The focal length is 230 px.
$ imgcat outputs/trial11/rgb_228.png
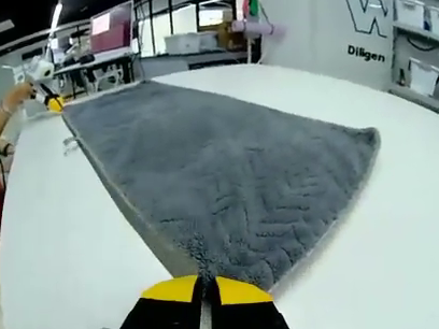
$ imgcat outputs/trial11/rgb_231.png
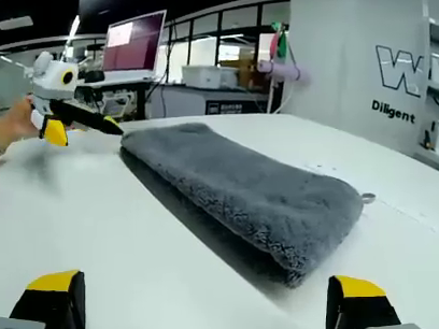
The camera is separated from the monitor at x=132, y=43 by 72.3 centimeters.
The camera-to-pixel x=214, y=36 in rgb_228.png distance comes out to 272.4 centimeters.
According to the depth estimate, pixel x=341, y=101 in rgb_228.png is 53.7 centimeters from the camera.
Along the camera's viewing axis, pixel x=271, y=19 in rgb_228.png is 240.9 centimeters out.
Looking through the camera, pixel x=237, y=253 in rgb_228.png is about 14.0 centimeters away.
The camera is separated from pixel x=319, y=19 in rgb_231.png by 208.8 centimeters.
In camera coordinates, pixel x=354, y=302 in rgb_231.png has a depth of 7.0 centimeters.
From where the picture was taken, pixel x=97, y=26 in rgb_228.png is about 88.8 centimeters away.
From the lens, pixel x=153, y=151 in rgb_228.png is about 27.7 centimeters away.
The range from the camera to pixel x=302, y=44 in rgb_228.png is 235.8 centimeters.
